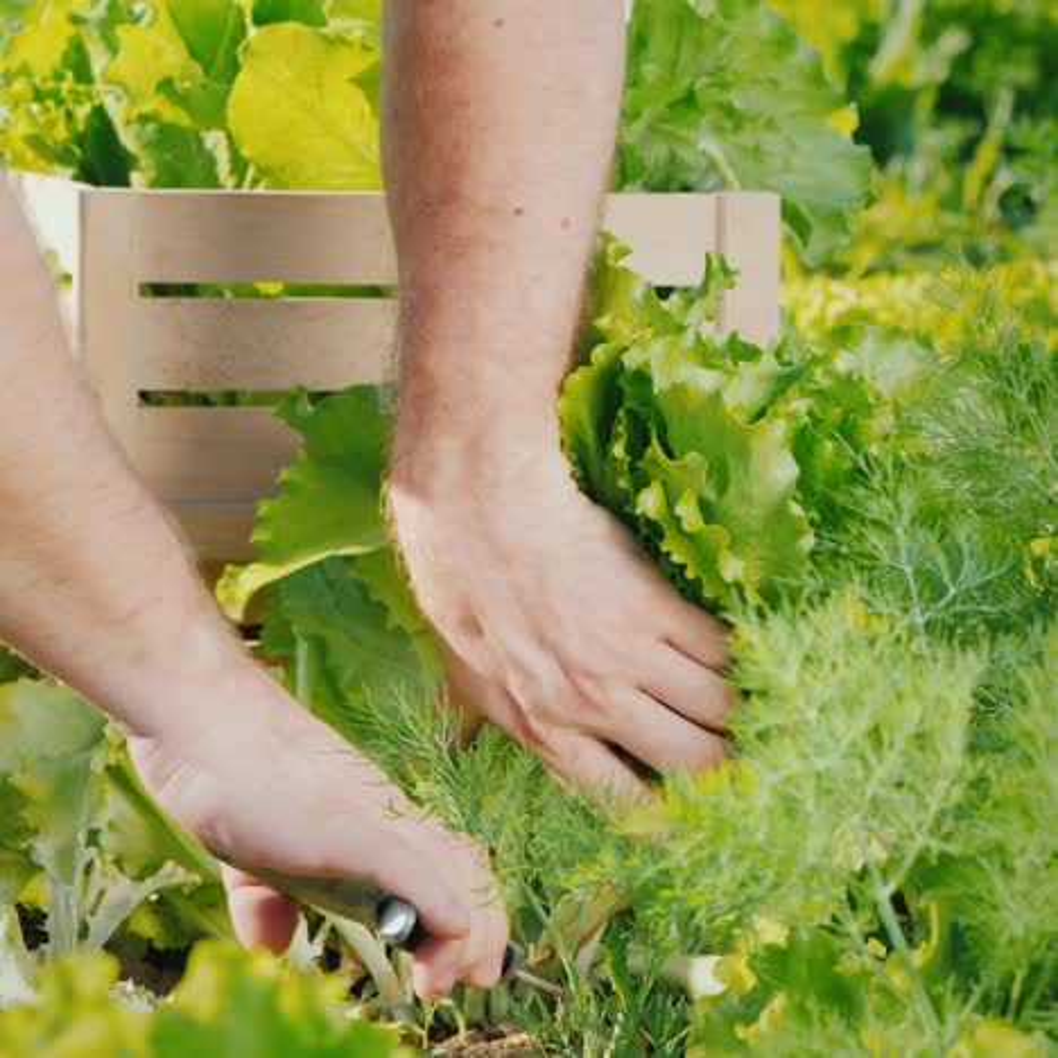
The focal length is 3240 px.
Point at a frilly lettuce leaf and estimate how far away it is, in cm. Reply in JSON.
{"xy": [690, 437], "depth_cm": 136.6}
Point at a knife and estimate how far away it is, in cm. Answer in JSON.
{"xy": [365, 909], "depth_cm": 128.2}
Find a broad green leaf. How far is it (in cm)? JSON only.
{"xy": [319, 493], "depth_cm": 158.7}
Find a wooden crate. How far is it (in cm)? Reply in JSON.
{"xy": [295, 326], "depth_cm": 169.7}
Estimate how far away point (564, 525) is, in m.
1.385
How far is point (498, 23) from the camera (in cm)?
140.7
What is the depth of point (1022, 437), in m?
1.342
